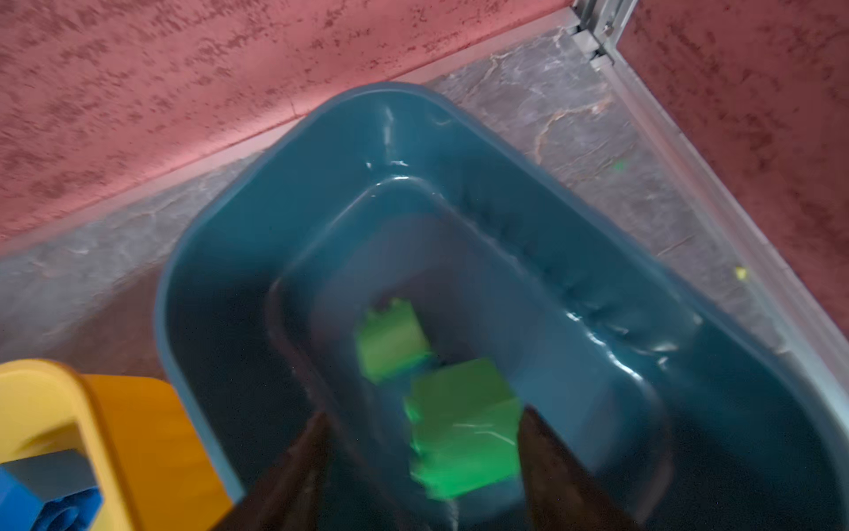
**Question:** how far left-right is the teal container near 390,202 relative to the hand
**Answer:** Left 0.6 inches.

**Question:** Does the yellow container near 113,417 appear on the left or right relative to the tool tip?
**Answer:** Left.

**Question:** Quick check: fingertips to the teal container near 390,202, along the approach axis, how far?
**Answer:** 5.1 inches.

